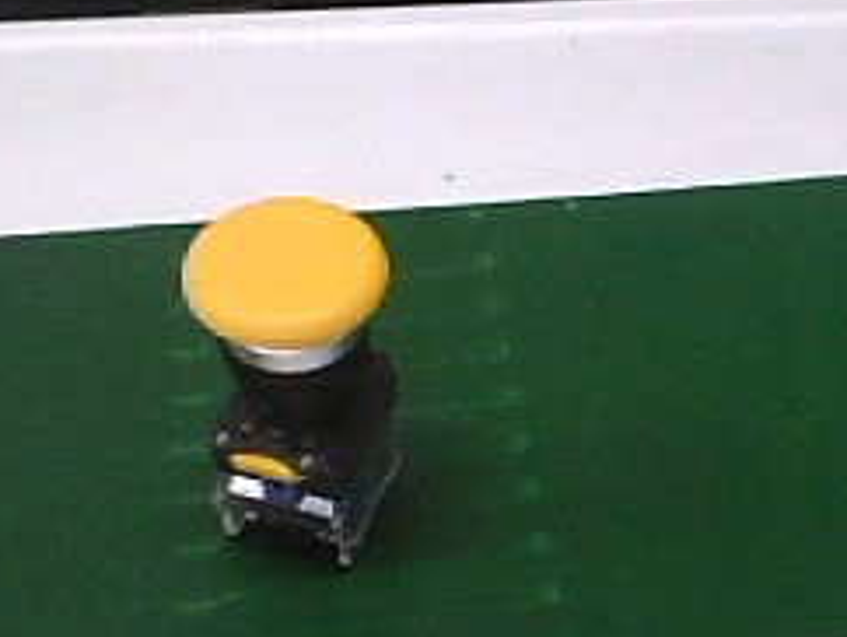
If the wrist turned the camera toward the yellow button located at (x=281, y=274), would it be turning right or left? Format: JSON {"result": "left"}
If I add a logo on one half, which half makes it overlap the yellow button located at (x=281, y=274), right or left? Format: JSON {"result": "left"}
